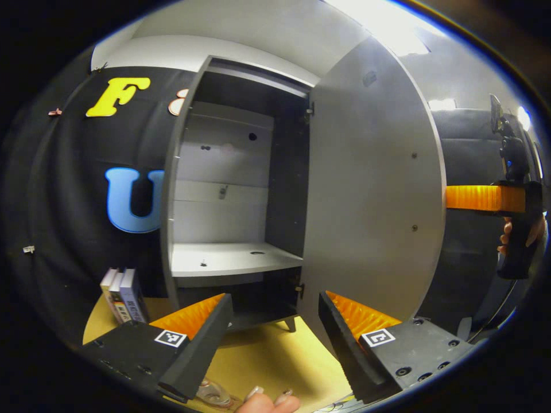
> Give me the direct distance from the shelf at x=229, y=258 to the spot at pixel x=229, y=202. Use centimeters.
25.8 cm
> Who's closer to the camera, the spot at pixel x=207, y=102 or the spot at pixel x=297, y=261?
the spot at pixel x=297, y=261
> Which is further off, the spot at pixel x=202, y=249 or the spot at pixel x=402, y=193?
the spot at pixel x=202, y=249
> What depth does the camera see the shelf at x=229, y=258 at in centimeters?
47.2 cm
